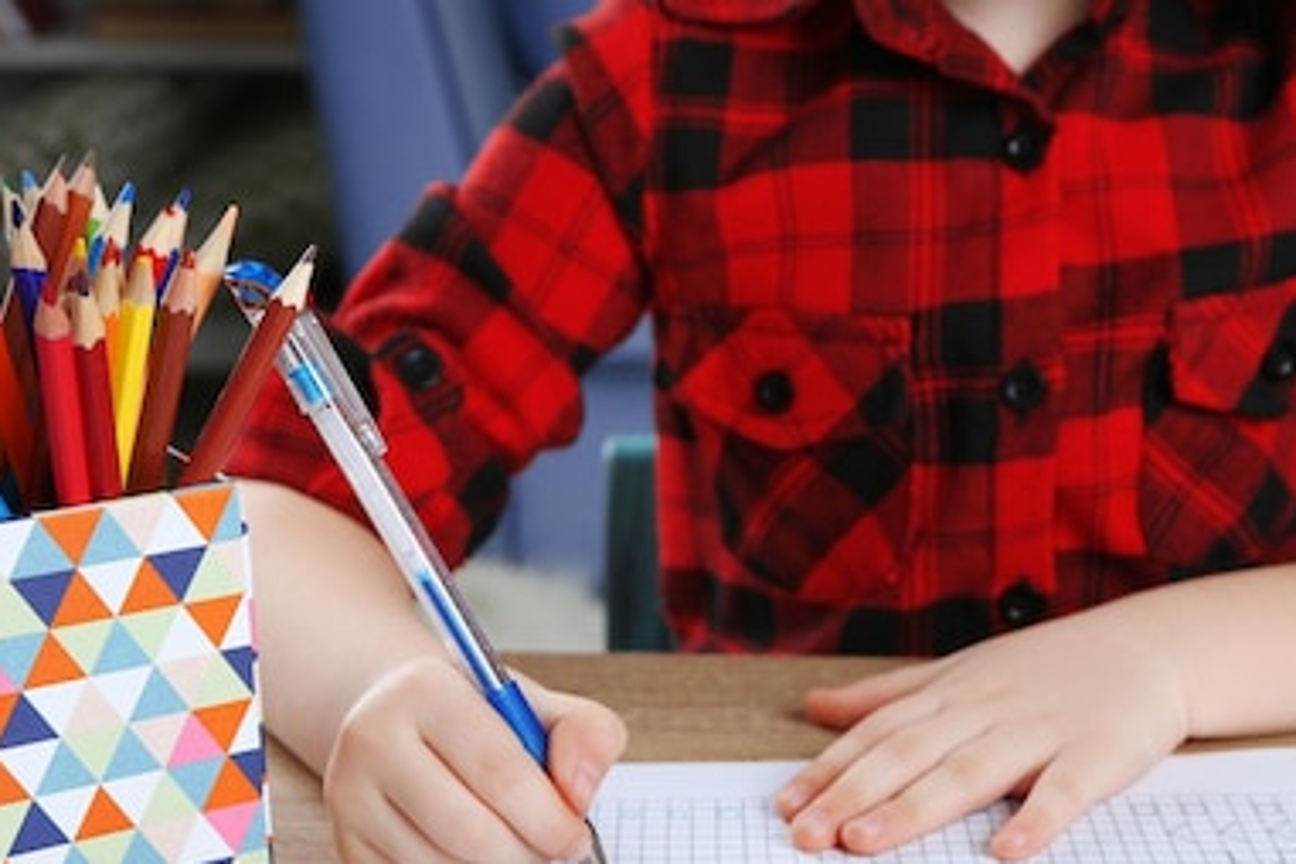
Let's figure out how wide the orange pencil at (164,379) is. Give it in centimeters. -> 0.7 centimeters.
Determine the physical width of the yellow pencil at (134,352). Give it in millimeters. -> 8 millimeters.
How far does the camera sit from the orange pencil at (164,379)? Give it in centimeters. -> 74.1 centimeters.
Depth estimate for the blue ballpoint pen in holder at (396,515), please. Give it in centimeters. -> 76.9 centimeters.
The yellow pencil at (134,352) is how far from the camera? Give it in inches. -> 29.0 inches.
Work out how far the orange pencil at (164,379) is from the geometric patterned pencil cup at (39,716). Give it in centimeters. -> 7.7 centimeters.
